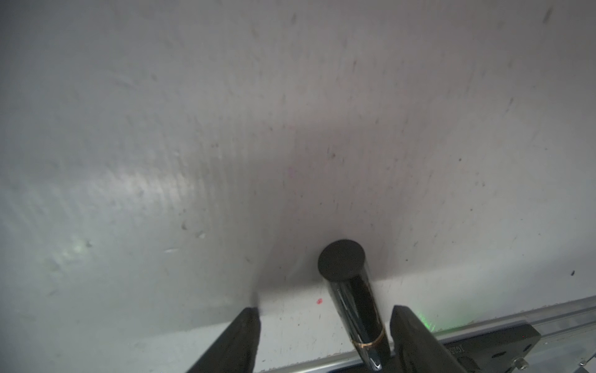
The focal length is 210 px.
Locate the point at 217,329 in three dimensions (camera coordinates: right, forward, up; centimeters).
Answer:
(-4.7, 9.9, -5.9)

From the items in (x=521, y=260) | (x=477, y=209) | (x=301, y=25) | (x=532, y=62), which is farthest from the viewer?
(x=521, y=260)

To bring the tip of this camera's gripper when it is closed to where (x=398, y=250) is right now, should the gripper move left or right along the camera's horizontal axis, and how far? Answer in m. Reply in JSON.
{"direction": "right", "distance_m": 0.041}

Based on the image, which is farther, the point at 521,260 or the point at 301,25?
the point at 521,260

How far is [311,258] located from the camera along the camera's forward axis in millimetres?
93

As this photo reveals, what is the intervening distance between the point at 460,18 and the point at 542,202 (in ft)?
0.365

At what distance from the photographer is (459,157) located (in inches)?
3.48

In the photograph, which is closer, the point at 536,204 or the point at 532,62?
the point at 532,62

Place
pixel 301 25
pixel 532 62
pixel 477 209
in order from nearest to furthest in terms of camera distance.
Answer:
pixel 301 25 → pixel 532 62 → pixel 477 209

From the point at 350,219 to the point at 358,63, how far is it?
5.4 cm

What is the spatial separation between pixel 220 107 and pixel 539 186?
15.5 cm

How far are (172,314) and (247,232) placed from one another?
0.162 feet

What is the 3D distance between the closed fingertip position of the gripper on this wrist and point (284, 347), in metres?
0.040

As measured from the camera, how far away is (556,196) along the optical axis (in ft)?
0.382

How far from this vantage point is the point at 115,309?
80 mm

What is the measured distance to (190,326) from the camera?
94 millimetres

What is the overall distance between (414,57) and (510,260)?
0.139m

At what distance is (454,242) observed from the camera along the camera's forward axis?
0.111m

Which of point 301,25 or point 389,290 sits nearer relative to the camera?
point 301,25

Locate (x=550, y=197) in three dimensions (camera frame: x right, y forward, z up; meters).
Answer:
(0.131, 0.115, 0.000)

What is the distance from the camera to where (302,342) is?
11.8cm

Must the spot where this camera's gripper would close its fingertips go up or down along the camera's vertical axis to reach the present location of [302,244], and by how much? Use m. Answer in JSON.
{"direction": "up", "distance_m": 0.031}

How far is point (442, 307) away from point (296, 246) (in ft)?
0.380

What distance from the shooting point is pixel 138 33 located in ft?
0.159

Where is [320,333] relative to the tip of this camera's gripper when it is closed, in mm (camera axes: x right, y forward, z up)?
(2, 23, -22)

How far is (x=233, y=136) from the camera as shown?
0.063 metres

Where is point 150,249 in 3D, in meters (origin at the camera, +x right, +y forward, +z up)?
(-0.058, 0.072, -0.018)
